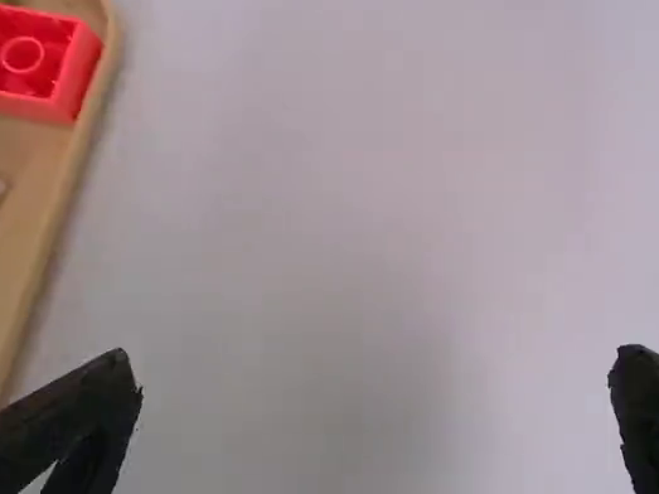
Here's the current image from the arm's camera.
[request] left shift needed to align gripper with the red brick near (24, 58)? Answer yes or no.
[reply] yes
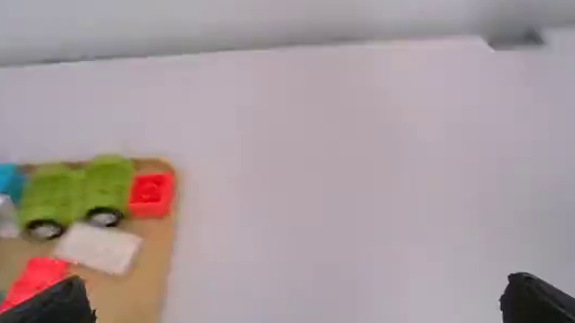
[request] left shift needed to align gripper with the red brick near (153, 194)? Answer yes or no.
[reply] yes
